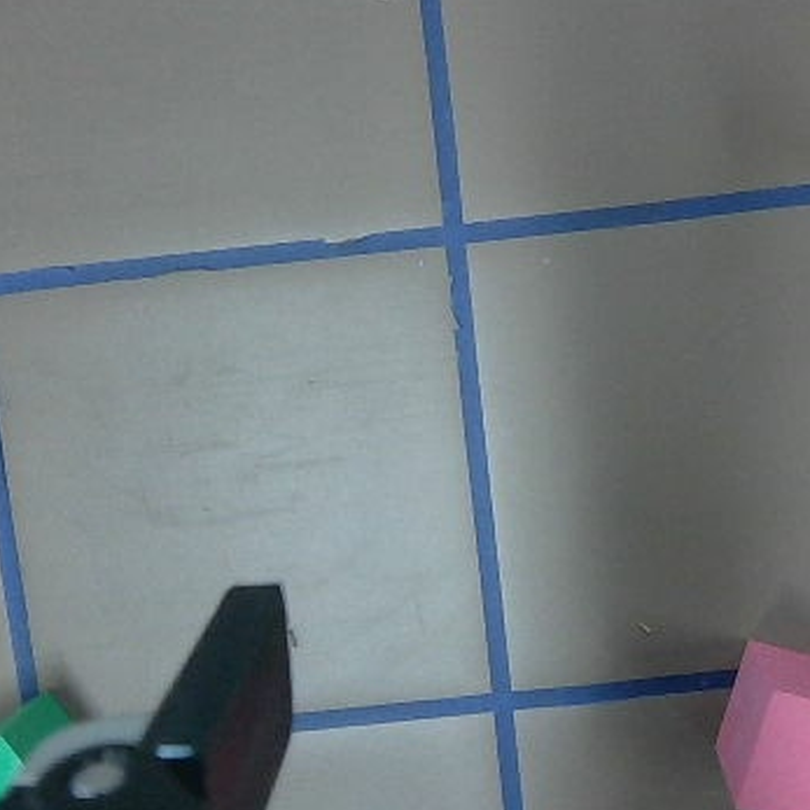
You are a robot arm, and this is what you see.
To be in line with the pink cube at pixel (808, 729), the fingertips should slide 10.4 centimetres right.
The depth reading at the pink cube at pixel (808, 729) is 48.5 centimetres.
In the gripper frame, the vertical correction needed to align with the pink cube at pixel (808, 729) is 19.9 centimetres down.
